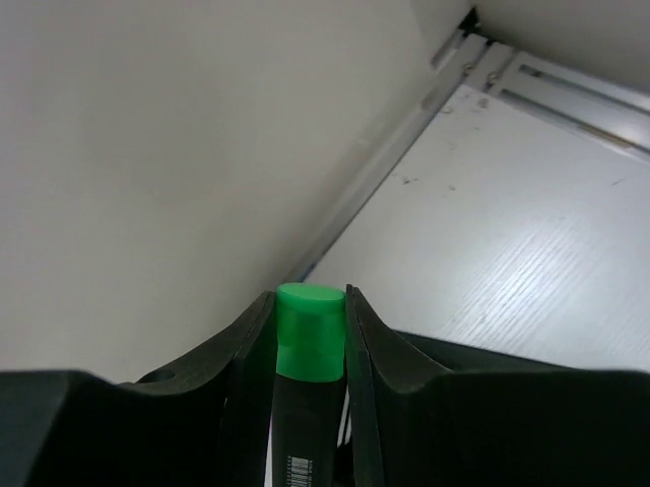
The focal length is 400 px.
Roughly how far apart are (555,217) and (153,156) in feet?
1.022

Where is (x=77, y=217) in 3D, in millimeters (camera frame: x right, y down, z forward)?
(-155, -18, 248)

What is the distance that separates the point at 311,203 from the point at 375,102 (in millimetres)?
113

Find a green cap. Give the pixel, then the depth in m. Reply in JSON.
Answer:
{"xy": [310, 329], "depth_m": 0.130}

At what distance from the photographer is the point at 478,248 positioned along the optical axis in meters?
0.351

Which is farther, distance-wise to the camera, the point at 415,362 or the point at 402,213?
the point at 402,213

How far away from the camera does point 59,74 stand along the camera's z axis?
198mm

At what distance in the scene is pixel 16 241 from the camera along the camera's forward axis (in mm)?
232

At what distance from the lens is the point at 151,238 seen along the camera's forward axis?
29.6 cm

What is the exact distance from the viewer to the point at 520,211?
1.128ft

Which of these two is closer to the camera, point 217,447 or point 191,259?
point 217,447

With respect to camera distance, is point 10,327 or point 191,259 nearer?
point 10,327

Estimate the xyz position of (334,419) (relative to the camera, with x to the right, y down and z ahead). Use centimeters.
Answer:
(0.3, 5.9, 13.7)

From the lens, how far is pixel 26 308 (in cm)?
26.1

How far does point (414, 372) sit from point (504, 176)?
0.330 meters

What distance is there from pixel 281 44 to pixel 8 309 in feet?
0.818

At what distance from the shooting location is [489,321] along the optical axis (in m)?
0.332

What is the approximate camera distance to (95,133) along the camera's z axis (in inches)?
8.91
